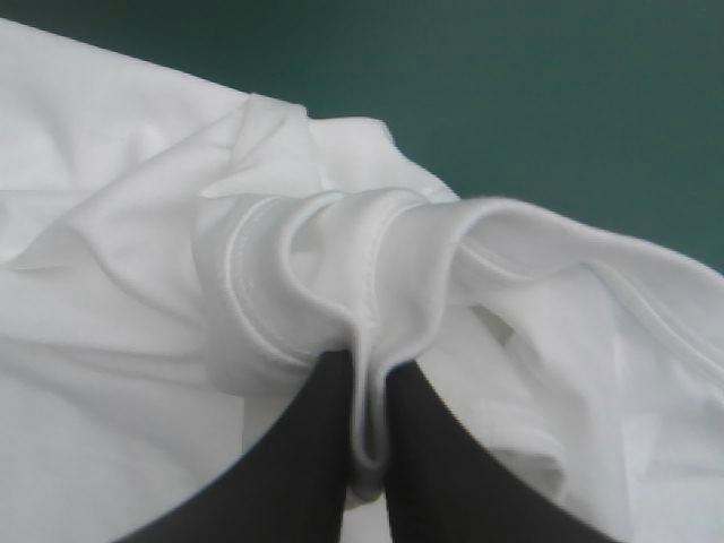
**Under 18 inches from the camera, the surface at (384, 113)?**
Yes.

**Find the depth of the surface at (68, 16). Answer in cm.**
Approximately 20 centimeters.

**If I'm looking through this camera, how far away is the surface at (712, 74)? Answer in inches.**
Its depth is about 7 inches.

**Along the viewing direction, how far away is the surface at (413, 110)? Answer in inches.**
Estimated at 7 inches.

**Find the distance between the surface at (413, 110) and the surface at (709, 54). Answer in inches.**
About 4 inches apart.

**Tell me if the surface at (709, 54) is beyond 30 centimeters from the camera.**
No.

